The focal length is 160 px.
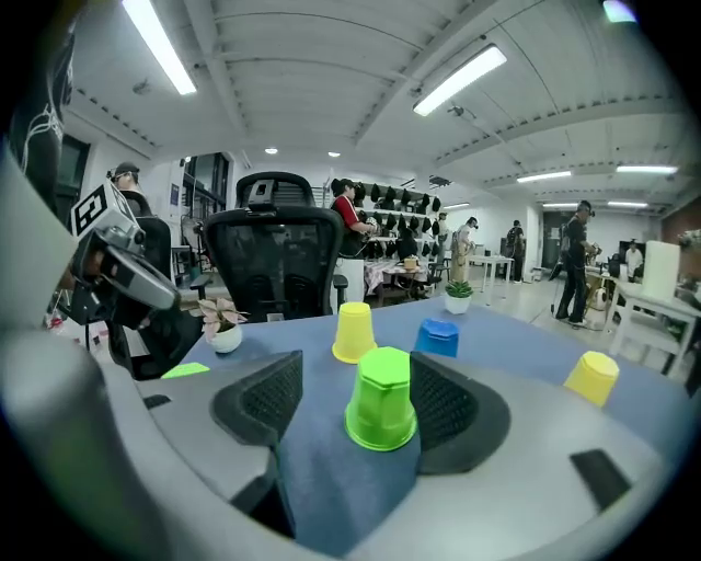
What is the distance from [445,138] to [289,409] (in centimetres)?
381.8

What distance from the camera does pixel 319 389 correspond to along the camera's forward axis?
181 mm

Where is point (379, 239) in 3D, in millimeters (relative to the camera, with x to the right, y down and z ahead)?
(408, -564, 2579)

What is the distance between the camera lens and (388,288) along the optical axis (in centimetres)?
224.8

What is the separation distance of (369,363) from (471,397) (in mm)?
91

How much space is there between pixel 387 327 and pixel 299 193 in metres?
0.538

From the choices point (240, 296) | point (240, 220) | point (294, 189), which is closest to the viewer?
point (240, 220)

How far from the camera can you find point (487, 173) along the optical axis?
3178 millimetres

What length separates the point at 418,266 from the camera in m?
1.884

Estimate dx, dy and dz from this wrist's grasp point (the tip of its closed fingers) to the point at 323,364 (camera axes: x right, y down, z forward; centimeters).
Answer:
(-3.8, 8.1, 12.2)

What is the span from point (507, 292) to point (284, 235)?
4.092m

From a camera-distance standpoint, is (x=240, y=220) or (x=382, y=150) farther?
(x=382, y=150)

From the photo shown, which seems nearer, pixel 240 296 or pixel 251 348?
pixel 251 348

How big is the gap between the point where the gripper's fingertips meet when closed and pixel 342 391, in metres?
0.116

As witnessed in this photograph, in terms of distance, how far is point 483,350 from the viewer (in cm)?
23.2

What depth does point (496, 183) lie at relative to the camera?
3.395 m

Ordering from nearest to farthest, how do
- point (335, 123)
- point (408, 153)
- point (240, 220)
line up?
point (240, 220), point (335, 123), point (408, 153)

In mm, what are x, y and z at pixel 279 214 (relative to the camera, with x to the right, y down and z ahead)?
(-233, -191, 479)

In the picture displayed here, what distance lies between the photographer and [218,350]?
215mm

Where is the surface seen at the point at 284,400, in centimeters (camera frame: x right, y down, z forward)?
(-3.5, 6.3, 6.8)

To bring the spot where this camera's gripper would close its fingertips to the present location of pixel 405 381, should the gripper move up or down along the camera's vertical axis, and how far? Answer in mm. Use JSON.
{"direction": "down", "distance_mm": 25}

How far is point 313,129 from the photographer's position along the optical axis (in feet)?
7.561

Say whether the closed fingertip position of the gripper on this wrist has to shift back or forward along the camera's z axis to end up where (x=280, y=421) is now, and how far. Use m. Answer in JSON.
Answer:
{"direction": "back", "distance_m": 0.045}

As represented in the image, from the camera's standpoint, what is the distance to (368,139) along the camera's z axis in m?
2.617

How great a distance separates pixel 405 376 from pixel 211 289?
12.258 ft

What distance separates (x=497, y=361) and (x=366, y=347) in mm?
218
